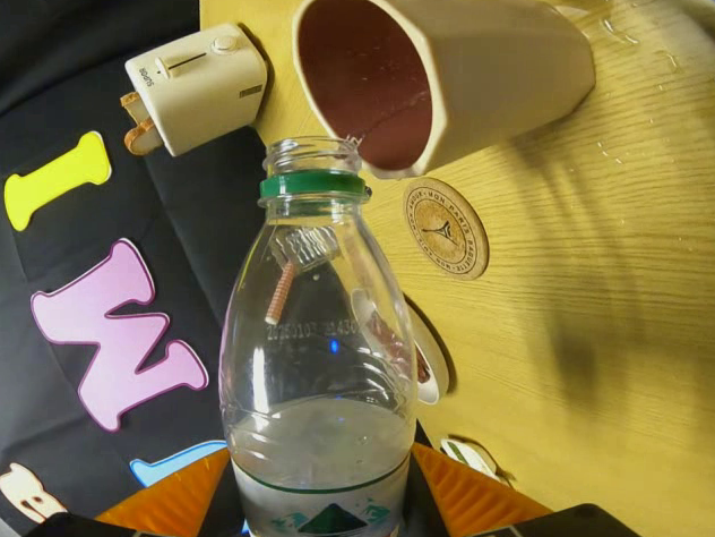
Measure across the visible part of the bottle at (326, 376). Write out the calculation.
True span ~ 5.5 cm
Edges: (220, 376), (413, 376)
Span in pixels = 413 - 220 = 193 px
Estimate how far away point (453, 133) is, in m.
0.10
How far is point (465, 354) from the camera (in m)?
0.37
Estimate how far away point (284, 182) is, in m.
0.10
